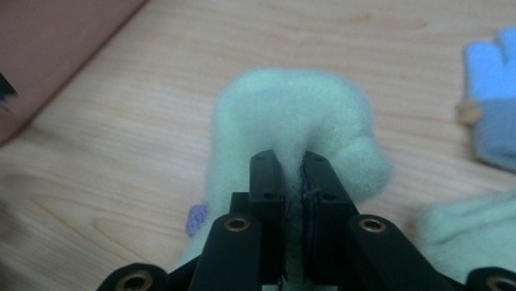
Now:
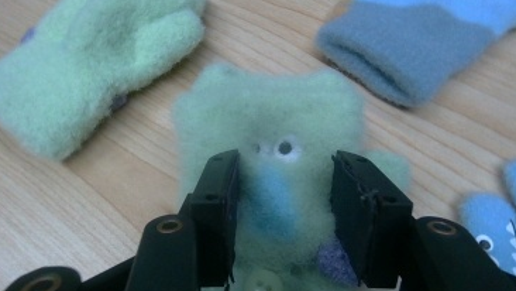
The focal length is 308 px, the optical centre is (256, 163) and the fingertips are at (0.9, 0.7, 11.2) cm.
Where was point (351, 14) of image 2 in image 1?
[494, 119]
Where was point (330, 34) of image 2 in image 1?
[502, 148]
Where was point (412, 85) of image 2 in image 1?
out of view
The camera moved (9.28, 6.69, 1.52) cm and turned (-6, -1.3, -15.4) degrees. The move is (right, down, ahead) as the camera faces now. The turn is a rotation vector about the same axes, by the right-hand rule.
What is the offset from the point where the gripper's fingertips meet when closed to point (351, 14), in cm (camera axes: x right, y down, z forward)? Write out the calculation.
Same point in image 1: (494, 119)
Lens distortion: small
With the camera's turn undone = (494, 119) rotated by (6, 1.3, 15.4) degrees = (515, 153)
Shift in x = 515 - 351 = 164 px
Pixels from centre = 515 - 256 = 259 px
Depth = (focal length * move right - pixels from centre * move ahead) / shift = (308 * 9.28 - 259 * 1.52) / 164 = (2858.24 - 393.68) / 164 = 2464.56 / 164 = 15.0 cm
Right of the camera = (x - centre x) * depth / focal length = (351 - 256) * 15.0 / 308 = 4.6 cm
Down from the camera = (y - centre y) * depth / focal length = (14 - 163) * 15.0 / 308 = -7.3 cm
Offset = (right, down, depth) - fingertips = (4.6, -7.3, 15.0) - (0.9, 0.7, 11.2) = (3.7, -8.0, 3.8) cm
Is that point where the fingertips would close? no
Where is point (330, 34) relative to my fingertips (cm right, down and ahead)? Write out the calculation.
Same point in image 1: (502, 148)
Lens distortion: small
With the camera's turn undone = (502, 148) rotated by (6, 1.3, 15.4) degrees = (513, 184)
Shift in x = 513 - 330 = 183 px
Pixels from centre = 513 - 256 = 257 px
Depth = (focal length * move right - pixels from centre * move ahead) / shift = (308 * 9.28 - 257 * 1.52) / 183 = (2858.24 - 390.64) / 183 = 2467.6 / 183 = 13.5 cm
Right of the camera = (x - centre x) * depth / focal length = (330 - 256) * 13.5 / 308 = 3.2 cm
Down from the camera = (y - centre y) * depth / focal length = (34 - 163) * 13.5 / 308 = -5.7 cm
Offset = (right, down, depth) - fingertips = (3.2, -5.7, 13.5) - (0.9, 0.7, 11.2) = (2.3, -6.4, 2.3) cm
Is that point where the fingertips would close? no
